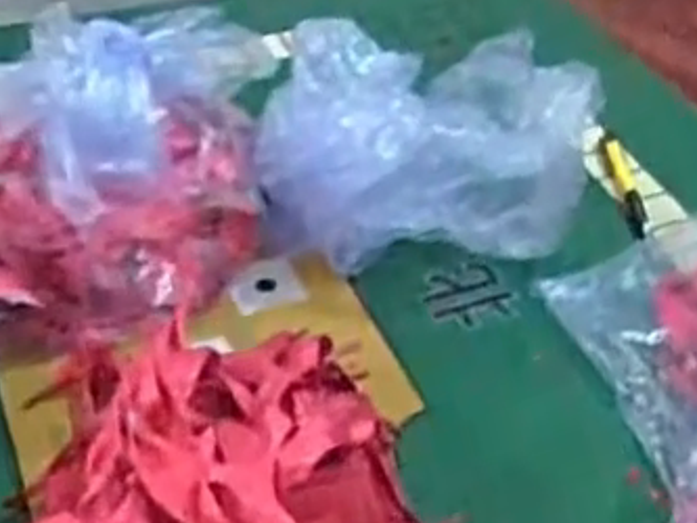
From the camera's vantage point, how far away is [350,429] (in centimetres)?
54.4

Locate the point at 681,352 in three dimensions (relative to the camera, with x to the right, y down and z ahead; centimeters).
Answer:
(18.5, 5.1, 65.4)

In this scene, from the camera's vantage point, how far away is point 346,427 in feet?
1.78

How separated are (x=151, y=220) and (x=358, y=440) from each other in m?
0.20

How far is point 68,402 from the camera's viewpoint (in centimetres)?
64.6

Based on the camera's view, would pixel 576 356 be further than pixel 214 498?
Yes

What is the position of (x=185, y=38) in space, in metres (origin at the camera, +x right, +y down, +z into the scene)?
(-0.101, -0.138, 0.750)

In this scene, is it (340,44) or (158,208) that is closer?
(158,208)

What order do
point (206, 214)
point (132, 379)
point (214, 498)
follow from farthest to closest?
point (206, 214), point (132, 379), point (214, 498)

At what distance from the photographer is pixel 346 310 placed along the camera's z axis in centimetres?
72.6

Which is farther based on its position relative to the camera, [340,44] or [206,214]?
[340,44]

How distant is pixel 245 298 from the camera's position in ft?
2.40

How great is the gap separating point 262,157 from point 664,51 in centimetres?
49.4

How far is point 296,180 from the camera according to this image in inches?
28.10

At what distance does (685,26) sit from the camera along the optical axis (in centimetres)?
107.8

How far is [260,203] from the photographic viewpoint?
2.381ft

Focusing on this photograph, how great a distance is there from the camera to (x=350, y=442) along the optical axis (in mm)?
537

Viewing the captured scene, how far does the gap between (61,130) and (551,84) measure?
0.32 metres

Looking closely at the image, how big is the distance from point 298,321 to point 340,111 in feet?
0.42

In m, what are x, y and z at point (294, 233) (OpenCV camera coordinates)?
(-0.033, -0.017, 0.730)

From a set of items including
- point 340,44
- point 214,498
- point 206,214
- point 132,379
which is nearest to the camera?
point 214,498

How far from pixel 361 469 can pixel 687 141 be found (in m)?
0.44

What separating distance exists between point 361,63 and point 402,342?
7.98 inches
